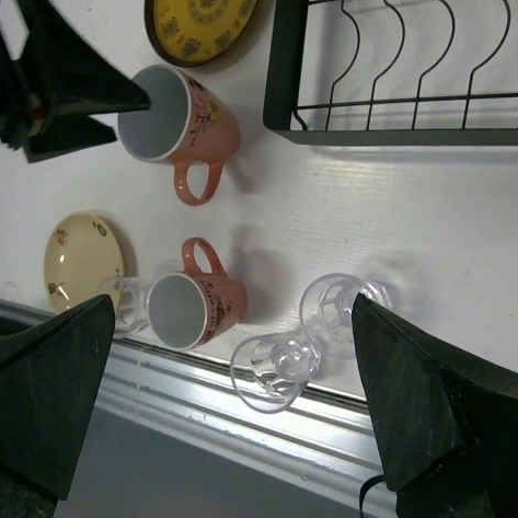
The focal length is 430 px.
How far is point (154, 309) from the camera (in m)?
0.39
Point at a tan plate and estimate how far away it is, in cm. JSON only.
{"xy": [82, 252], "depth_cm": 55.8}
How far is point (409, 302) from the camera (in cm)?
35.9
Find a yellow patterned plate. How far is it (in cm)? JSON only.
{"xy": [192, 27], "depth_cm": 46.1}
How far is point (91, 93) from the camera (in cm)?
31.0
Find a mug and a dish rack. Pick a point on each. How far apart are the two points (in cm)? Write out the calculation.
Mug: at (195, 304), depth: about 38.7 cm
Dish rack: at (372, 68), depth: about 35.9 cm
Offset across the image: about 25.2 cm
Depth offset = 38.7 - 35.9 = 2.8 cm
Straight-line distance = sqrt(offset across the image^2 + depth offset^2) = sqrt(25.2^2 + 2.8^2) = 25.4 cm
